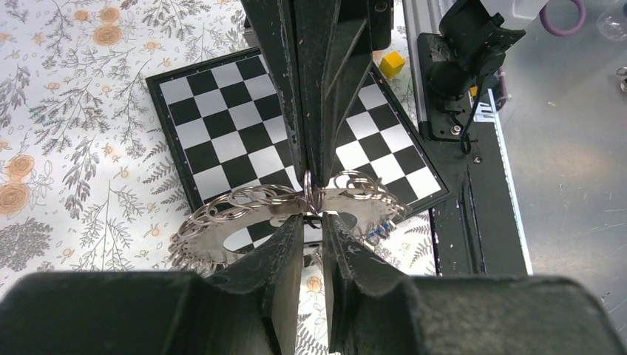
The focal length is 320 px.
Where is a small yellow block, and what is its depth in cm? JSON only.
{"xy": [392, 62], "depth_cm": 48.2}
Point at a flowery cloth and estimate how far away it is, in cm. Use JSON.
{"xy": [95, 208], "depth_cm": 38.2}
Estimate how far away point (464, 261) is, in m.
0.41
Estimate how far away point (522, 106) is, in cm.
50.8
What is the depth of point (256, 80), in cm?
44.7
